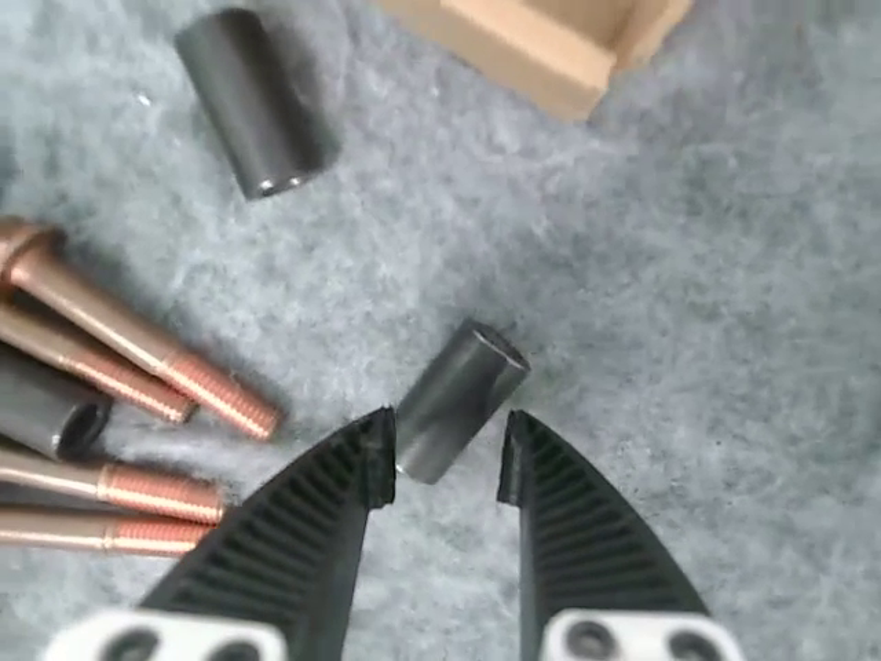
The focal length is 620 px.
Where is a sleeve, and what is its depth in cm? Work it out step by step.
Location: (461, 400)
Edge pixels: (419, 377), (481, 428)
Span in pixels = √((481 − 419)² + (428 − 377)²) = 80 px
True span ≈ 1.8 cm
Depth = focal length × true span ÷ span in pixels = 620 × 1.8 ÷ 80 = 13.9 cm
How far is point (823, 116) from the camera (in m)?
0.125
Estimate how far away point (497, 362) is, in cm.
13.3
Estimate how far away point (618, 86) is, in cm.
12.8
